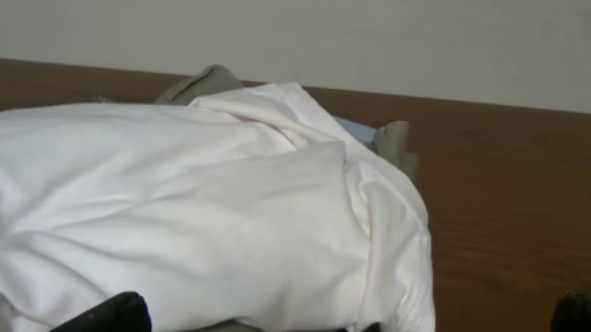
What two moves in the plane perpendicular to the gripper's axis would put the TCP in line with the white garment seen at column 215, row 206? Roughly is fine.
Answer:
7 cm left, then 4 cm down
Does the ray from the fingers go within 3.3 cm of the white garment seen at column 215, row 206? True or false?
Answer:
False
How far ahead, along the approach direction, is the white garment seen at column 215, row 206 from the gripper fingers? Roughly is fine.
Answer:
11 cm
